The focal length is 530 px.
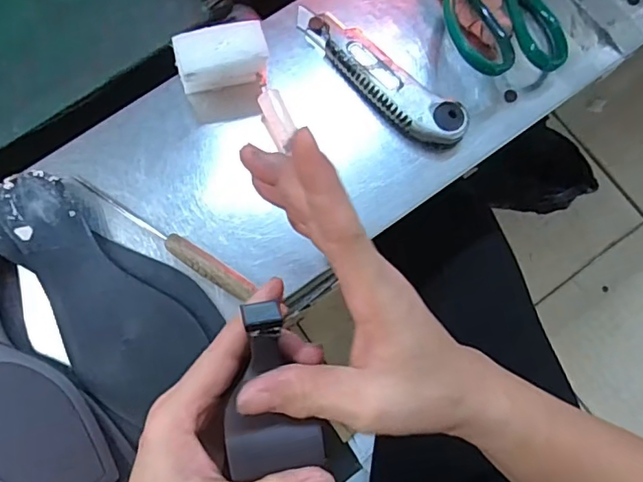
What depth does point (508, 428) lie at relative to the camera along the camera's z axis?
0.872ft

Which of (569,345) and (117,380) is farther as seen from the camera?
(569,345)

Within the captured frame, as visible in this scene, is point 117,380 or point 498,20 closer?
point 117,380

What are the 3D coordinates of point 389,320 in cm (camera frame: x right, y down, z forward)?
(3.0, 3.6, 24.0)

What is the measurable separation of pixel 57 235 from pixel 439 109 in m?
0.29

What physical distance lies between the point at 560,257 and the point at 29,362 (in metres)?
1.19

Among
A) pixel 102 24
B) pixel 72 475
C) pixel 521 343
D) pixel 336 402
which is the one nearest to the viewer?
pixel 336 402

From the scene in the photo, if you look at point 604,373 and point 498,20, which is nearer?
point 498,20

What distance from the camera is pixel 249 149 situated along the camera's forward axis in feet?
0.84

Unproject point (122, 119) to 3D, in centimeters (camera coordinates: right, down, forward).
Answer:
(-15.9, -9.7, 42.3)

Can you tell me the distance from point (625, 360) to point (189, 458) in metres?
1.23

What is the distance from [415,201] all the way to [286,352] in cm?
18.0

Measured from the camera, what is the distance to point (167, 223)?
395 mm

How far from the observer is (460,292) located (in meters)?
0.54

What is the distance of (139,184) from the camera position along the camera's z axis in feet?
1.31

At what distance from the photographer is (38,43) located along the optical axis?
45.1cm

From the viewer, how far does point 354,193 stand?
1.340 ft

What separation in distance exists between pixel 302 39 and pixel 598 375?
3.640 ft

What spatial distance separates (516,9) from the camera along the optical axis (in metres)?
0.43

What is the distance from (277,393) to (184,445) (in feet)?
0.19

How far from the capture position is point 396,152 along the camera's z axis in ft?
1.38

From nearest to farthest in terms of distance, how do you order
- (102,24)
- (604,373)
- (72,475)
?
(72,475) → (102,24) → (604,373)

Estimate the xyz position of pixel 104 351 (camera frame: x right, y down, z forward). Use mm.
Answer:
(-149, 76, 361)
